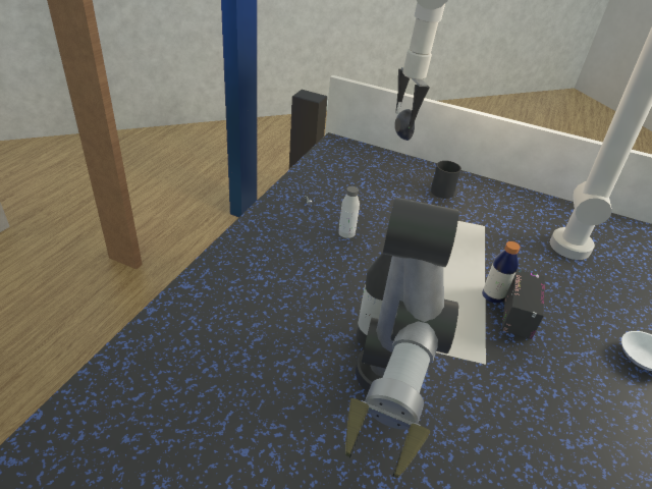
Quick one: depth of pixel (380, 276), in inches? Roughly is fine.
39in

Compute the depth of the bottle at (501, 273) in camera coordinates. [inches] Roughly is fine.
47in

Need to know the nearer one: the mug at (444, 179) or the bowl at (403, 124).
The bowl

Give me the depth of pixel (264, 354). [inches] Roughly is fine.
42in

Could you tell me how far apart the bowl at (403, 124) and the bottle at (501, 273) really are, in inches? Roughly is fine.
18in

